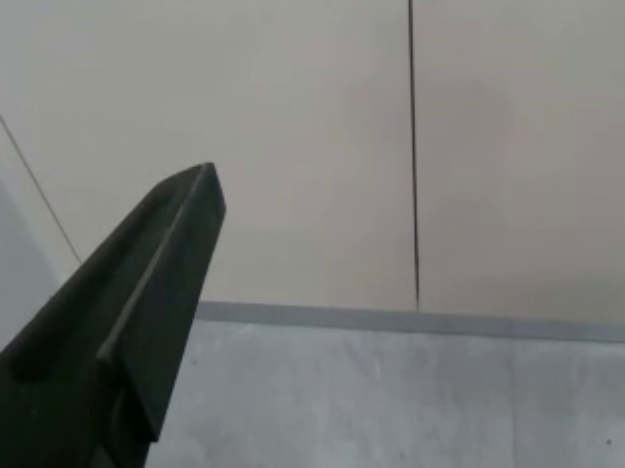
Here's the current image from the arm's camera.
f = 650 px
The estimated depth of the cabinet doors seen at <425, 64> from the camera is 21 in.
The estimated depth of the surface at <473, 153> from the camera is 23 in.
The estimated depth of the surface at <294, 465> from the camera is 30 in.
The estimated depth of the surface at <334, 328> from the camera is 35 in.
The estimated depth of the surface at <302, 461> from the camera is 30 in.
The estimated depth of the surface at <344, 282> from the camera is 30 in.
